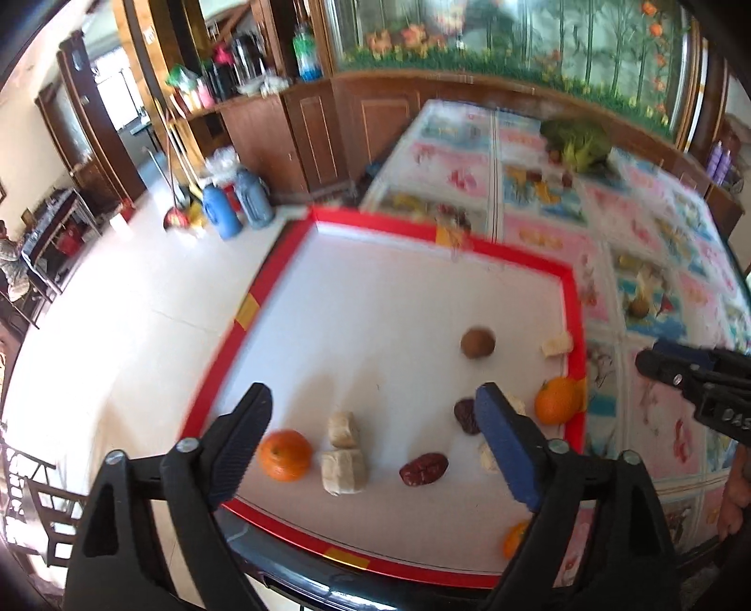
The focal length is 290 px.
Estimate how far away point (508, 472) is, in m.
0.071
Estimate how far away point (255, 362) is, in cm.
20.9
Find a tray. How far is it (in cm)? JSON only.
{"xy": [358, 310], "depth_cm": 23.1}
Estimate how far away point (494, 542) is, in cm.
12.8
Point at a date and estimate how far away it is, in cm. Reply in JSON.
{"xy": [428, 467], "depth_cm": 15.2}
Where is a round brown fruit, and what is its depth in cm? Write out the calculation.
Location: (478, 342)
Edges: (475, 326), (479, 358)
Span in pixels = √((479 − 475)² + (358 − 326)²) = 32 px
True span ≈ 2.2 cm
Depth = focal length × true span ÷ span in pixels = 290 × 2.2 ÷ 32 = 19.9 cm
